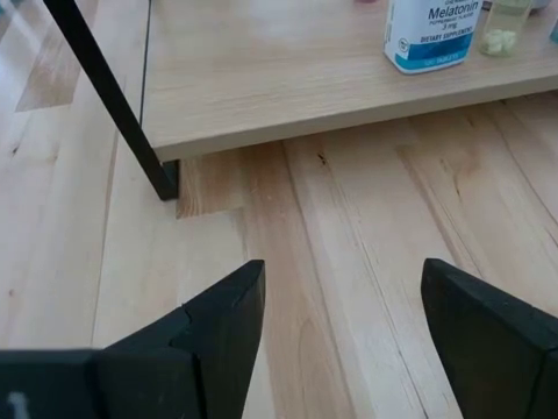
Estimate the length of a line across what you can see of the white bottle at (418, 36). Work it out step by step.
True size ≈ 5.1 cm
Endpoints: (386, 36), (471, 36)
Size in pixels = 471 - 386 = 85 px
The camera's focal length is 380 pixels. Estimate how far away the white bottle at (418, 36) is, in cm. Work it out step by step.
Distance from the camera = focal length × true size / size in pixels = 380 × 5.1 / 85 = 22.8 cm
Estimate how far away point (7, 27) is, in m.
0.403
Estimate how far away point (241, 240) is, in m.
0.230
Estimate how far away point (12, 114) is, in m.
0.312
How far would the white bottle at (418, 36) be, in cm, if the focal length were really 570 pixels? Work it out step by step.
Distance from the camera = focal length × true size / size in pixels = 570 × 5.1 / 85 = 34.2 cm
